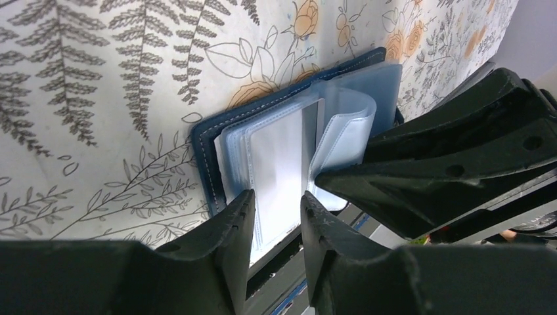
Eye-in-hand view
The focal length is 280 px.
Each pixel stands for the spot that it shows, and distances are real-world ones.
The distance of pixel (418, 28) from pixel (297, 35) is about 6.3 inches.
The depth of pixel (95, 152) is 3.8 inches.
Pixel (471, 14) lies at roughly 13.4 inches from the camera.
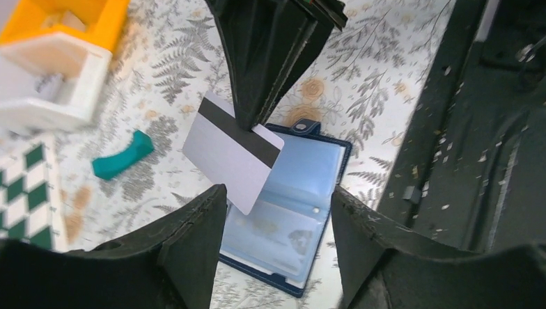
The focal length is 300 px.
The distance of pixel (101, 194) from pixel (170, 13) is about 12.2 inches.
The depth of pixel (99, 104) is 18.3 inches.
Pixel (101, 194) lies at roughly 15.4 inches from the camera.
